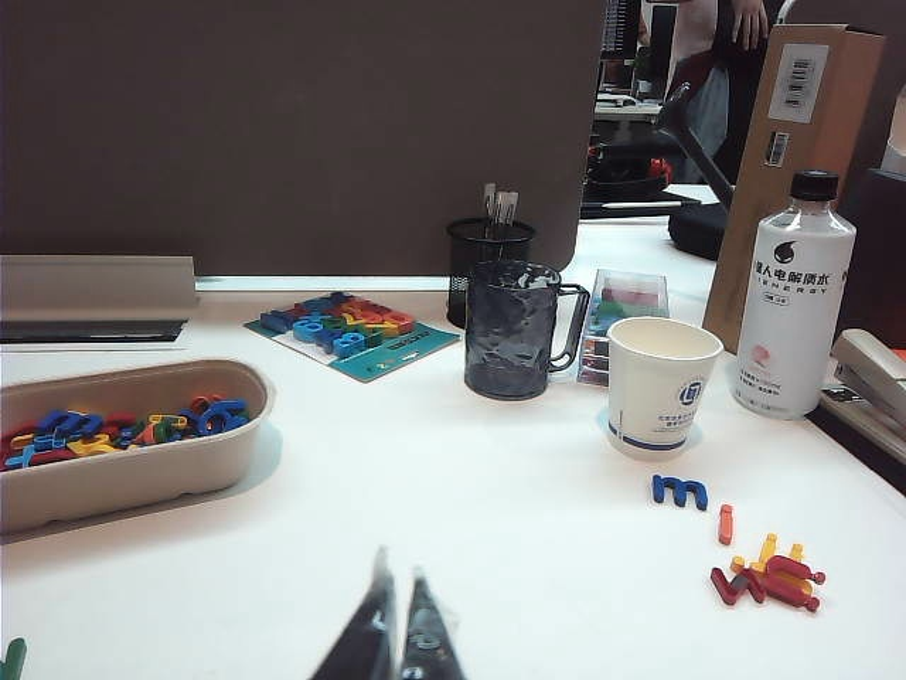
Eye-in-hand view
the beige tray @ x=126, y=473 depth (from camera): 36.3 centimetres.
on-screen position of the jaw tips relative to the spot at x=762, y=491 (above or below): Below.
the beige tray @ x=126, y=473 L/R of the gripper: Left.
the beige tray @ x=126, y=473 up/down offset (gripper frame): 17.3 centimetres down.
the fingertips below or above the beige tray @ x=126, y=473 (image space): Below.
